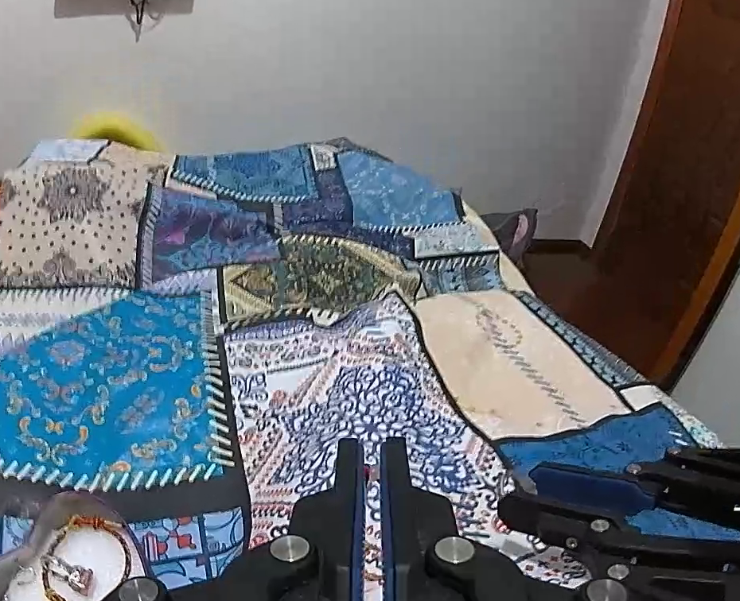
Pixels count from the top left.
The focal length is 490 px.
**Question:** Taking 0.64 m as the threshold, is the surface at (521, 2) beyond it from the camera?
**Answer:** yep

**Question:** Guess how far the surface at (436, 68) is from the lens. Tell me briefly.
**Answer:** Roughly 1.56 m.

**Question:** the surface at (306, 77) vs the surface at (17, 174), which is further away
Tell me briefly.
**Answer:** That would be the surface at (306, 77).

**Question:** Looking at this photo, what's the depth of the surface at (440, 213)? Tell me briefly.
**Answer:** Roughly 0.83 m from the viewpoint.

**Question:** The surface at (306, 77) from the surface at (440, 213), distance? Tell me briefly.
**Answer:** It comes to 0.88 m.

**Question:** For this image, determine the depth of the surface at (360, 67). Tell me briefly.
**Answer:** 1.47 m or so.

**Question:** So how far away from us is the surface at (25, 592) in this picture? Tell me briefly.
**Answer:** Around 0.17 m.

